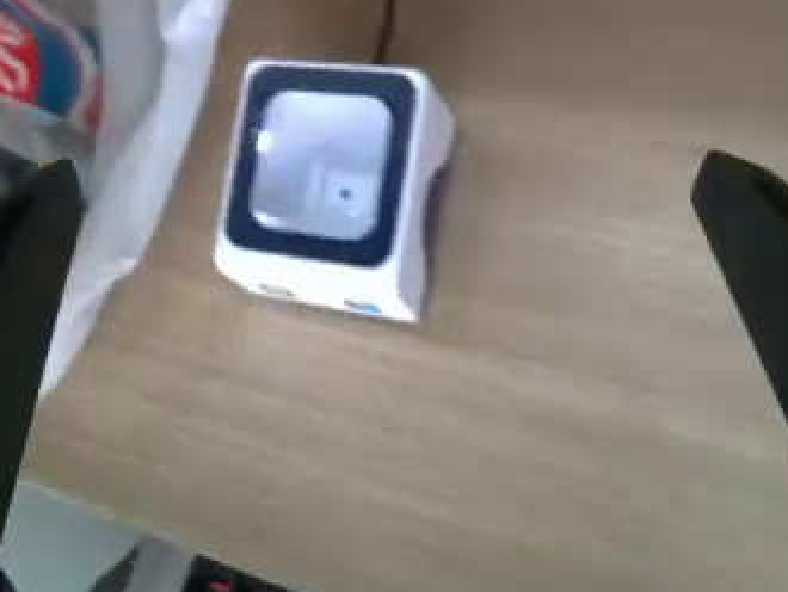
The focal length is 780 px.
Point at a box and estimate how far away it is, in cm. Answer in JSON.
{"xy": [342, 127], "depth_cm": 37.8}
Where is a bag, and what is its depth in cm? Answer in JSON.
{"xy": [25, 10], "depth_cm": 45.8}
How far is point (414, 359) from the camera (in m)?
0.390
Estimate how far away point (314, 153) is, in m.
0.378
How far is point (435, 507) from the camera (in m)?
0.369
